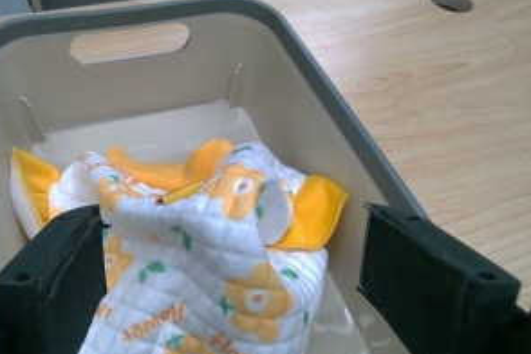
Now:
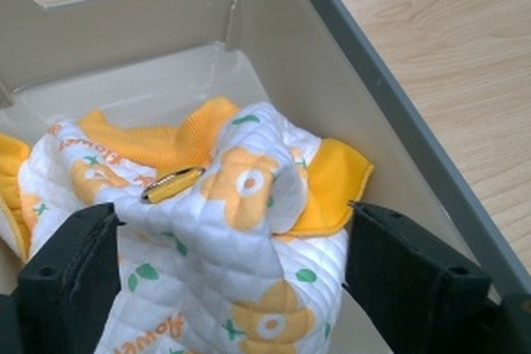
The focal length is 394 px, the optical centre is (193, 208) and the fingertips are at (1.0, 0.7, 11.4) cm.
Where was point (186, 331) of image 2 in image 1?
[187, 315]
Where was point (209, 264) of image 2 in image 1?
[208, 249]
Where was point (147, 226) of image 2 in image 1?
[160, 223]
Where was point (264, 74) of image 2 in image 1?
[260, 126]
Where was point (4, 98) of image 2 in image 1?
[39, 135]
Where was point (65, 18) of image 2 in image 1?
[99, 73]
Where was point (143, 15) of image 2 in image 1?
[162, 74]
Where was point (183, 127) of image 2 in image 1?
[191, 158]
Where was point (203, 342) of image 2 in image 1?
[200, 322]
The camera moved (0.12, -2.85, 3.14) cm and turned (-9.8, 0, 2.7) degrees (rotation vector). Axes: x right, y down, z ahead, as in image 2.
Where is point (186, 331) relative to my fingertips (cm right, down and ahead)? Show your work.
Match in image 1: (187, 315)
Lens distortion: small
Corrected for the turn = (187, 315) rotated by (9.8, 0, -2.7) degrees = (191, 245)
Shift in y = 245 - 331 = -86 px
Pixels from centre = 245 - 208 = 37 px
Depth = (focal length * move down - pixels from centre * move ahead) / shift = (394 * (-2.85) - 37 * 3.14) / (-86) = (-1122.9 - 116.18) / (-86) = -1239.08 / (-86) = 14.4 cm
Right of the camera = (x - centre x) * depth / focal length = (186 - 193) * 14.4 / 394 = -0.3 cm
Down from the camera = (y - centre y) * depth / focal length = (331 - 208) * 14.4 / 394 = 4.5 cm
Offset = (right, down, depth) - fingertips = (-0.3, 4.5, 14.4) - (1.0, 0.7, 11.4) = (-1.3, 3.8, 3.0) cm
If I closed now, would that point be between the fingertips? no
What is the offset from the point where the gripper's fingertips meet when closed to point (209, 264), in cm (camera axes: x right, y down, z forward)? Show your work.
Match in image 1: (208, 249)
Lens distortion: small
Corrected for the turn = (208, 249) rotated by (9.8, 0, -2.7) degrees = (208, 181)
Shift in y = 181 - 264 = -83 px
Pixels from centre = 181 - 208 = -27 px
Depth = (focal length * move down - pixels from centre * move ahead) / shift = (394 * (-2.85) - (-27) * 3.14) / (-83) = (-1122.9 - (-84.78)) / (-83) = -1038.12 / (-83) = 12.5 cm
Right of the camera = (x - centre x) * depth / focal length = (209 - 193) * 12.5 / 394 = 0.5 cm
Down from the camera = (y - centre y) * depth / focal length = (264 - 208) * 12.5 / 394 = 1.8 cm
Offset = (right, down, depth) - fingertips = (0.5, 1.8, 12.5) - (1.0, 0.7, 11.4) = (-0.5, 1.1, 1.1) cm
If I closed now, would that point be between the fingertips? maybe
